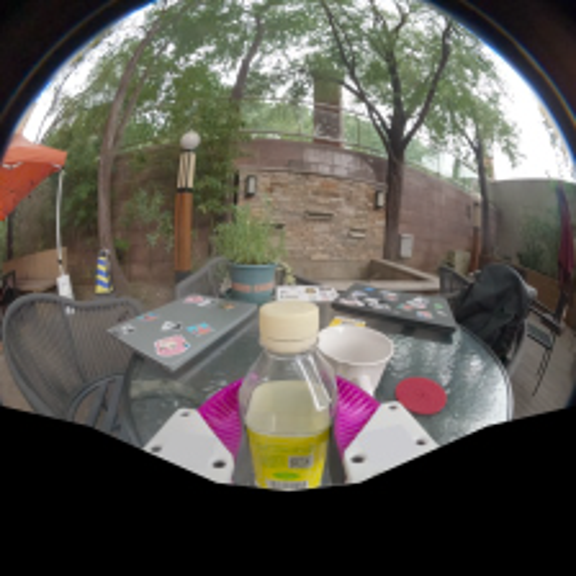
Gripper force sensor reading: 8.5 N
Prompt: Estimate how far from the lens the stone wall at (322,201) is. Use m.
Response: 3.35

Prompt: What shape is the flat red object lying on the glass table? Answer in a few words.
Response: Round and flat

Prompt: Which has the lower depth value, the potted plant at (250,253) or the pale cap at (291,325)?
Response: pale cap

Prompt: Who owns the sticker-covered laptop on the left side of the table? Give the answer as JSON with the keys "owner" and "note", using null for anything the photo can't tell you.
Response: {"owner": null, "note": "The photo does not show who owns the laptop."}

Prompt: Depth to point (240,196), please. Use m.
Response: 3.14

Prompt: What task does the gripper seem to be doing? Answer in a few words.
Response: Grasping a drink bottle

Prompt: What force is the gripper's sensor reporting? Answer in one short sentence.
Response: The gripper force sensor reads 8.5 N.

